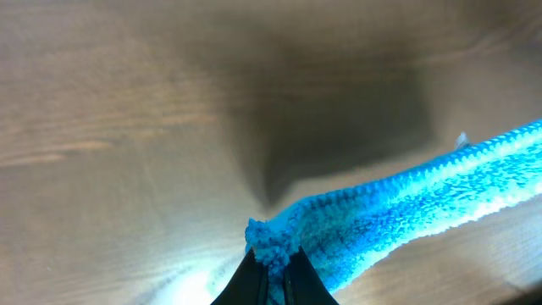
So how far away from us is the surface at x=146, y=100 in this picture (cm)? Answer: 37.7 cm
So how far away from us is the surface at x=177, y=228 in this picture (cm)? Answer: 35.9 cm
How far is the surface at x=202, y=74 away from the surface at x=201, y=286 (cm)? Answer: 28.8 cm
Report the depth value at the surface at x=201, y=286. Answer in cm. Answer: 35.3 cm
What distance separates the surface at x=177, y=228 from the surface at x=456, y=116 (cm)? Answer: 45.2 cm
How far away does the surface at x=202, y=74 sit from the point where this was shot (cm)? Answer: 39.1 cm
How far does the camera sit from the surface at x=456, y=116 (cm)? Answer: 43.3 cm
If I drew a straight line from the surface at x=333, y=71 to the surface at x=221, y=284, how long would it be (cm)? Answer: 34.0 cm
